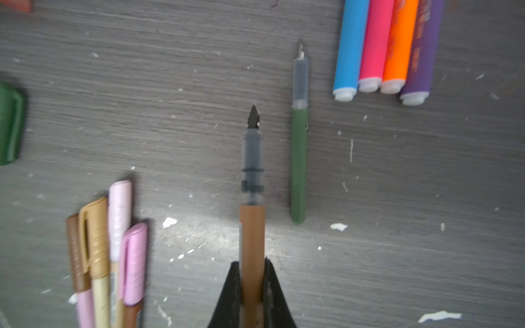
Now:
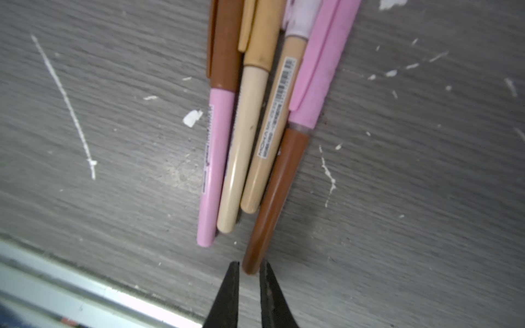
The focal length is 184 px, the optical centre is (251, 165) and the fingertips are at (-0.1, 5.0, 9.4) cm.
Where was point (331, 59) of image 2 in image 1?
[133, 268]
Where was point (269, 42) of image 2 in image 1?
[100, 266]
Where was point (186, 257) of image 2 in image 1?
out of view
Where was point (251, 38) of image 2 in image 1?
[89, 266]
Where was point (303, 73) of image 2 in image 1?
[120, 278]
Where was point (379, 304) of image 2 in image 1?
out of view
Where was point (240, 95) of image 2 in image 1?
[92, 293]
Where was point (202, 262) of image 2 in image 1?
out of view
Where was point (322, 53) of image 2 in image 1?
[127, 268]
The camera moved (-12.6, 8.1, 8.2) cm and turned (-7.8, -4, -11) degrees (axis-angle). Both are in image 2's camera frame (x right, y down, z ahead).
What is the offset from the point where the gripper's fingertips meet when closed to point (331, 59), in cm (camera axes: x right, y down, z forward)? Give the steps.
Match in image 1: (133, 268)
Lens distortion: small
Without the rotation = (133, 268) rotated by (7.8, 4, 11) degrees = (143, 214)
Parallax in x = 143 - 331 = -188 px
Pixels from centre = 143 - 251 = -108 px
Depth = (focal length * move right - pixels from centre * move ahead) / parallax = (184 * (-12.6) - (-108) * 8.2) / (-188) = (-2318.4 - (-885.6)) / (-188) = -1432.8 / (-188) = 7.6 cm
Right of the camera ≈ 3.3 cm
Down from the camera ≈ -4.1 cm
From the fingertips = (right, down, depth) - fingertips = (3.3, -4.1, 7.6) - (-0.1, 5.0, 9.4) = (3.4, -9.1, -1.8) cm
Between the fingers? no
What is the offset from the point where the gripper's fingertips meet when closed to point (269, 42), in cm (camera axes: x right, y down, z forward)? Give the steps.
Match in image 1: (100, 266)
Lens distortion: small, but non-square pixels can throw off triangulation
Depth ≈ 8.0 cm
Right of the camera ≈ 0.8 cm
Down from the camera ≈ -5.0 cm
From the fingertips = (right, down, depth) - fingertips = (0.8, -5.0, 8.0) - (-0.1, 5.0, 9.4) = (0.9, -10.0, -1.4) cm
Between the fingers? no
